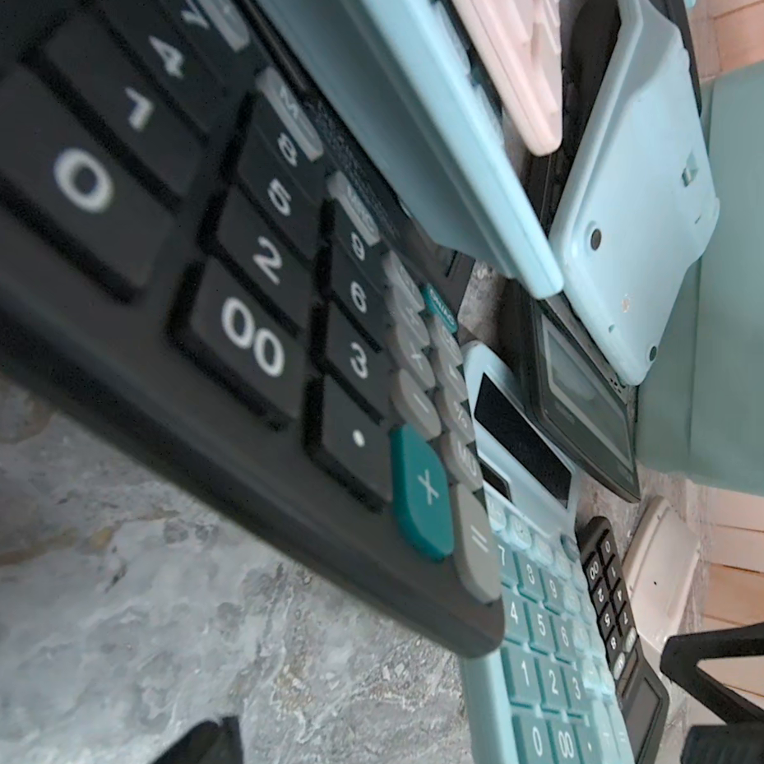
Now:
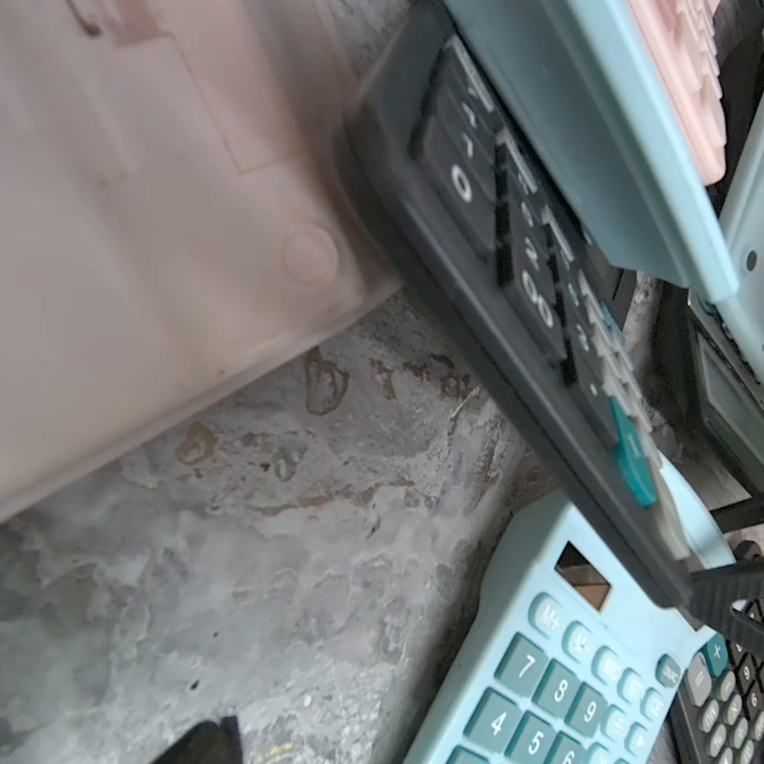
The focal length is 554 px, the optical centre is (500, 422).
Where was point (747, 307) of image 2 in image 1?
[592, 288]
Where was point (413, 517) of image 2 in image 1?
[178, 554]
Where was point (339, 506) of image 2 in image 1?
[54, 558]
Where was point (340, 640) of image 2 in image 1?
[69, 724]
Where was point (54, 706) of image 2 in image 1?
out of view
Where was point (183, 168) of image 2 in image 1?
out of view
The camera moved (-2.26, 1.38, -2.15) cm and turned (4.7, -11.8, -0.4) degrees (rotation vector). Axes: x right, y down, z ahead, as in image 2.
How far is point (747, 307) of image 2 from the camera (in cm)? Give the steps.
Same point in image 1: (592, 288)
Lens distortion: small, but non-square pixels can throw off triangulation
Estimated depth ≈ 23.8 cm
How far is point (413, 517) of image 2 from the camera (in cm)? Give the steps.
Same point in image 1: (178, 554)
Lens distortion: small, but non-square pixels can throw off triangulation
Estimated depth ≈ 16.2 cm
